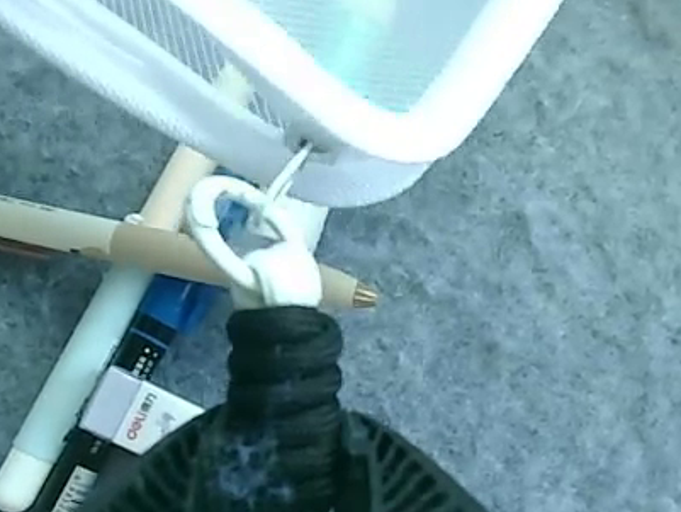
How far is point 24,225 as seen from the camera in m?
0.20

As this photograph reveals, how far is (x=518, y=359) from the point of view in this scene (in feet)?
0.70

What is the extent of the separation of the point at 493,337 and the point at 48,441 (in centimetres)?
12.1

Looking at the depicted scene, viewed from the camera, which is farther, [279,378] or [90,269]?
[90,269]

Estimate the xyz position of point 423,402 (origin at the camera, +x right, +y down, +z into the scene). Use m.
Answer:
(0.023, 0.040, 0.208)

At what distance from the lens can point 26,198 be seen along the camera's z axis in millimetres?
213

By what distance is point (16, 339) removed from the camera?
203mm

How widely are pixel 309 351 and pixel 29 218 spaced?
11.9cm

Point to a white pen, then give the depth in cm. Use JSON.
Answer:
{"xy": [95, 368], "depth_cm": 19.4}

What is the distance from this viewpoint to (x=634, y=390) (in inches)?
8.40

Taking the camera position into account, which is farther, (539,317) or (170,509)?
(539,317)

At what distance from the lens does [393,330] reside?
0.21 m

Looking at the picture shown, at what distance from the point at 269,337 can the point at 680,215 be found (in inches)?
6.44

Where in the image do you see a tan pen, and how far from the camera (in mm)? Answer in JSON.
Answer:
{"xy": [28, 223], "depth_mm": 200}

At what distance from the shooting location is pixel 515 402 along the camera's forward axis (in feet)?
0.69

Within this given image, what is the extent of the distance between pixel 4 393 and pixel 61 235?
0.04 m

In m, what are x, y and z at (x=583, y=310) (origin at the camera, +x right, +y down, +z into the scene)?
(0.069, 0.016, 0.218)

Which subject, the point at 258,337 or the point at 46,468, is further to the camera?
the point at 46,468

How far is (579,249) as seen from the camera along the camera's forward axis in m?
0.22

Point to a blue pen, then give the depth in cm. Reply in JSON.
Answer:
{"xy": [170, 308], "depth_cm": 19.9}

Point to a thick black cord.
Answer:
[282, 375]
